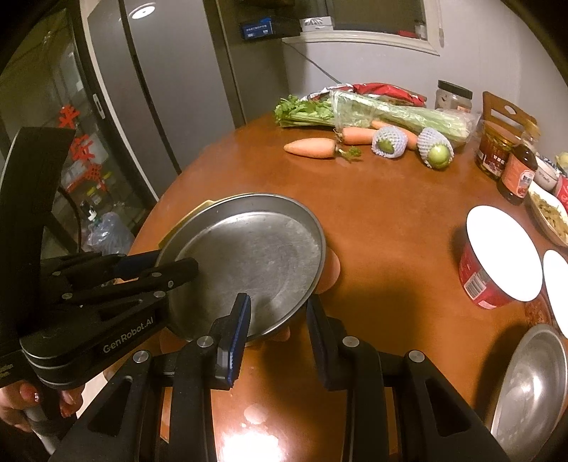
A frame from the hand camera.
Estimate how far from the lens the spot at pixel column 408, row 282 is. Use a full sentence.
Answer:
From where the picture was taken, the spot at pixel column 408, row 282 is about 0.176 metres away.
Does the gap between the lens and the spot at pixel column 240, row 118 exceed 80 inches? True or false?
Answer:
false
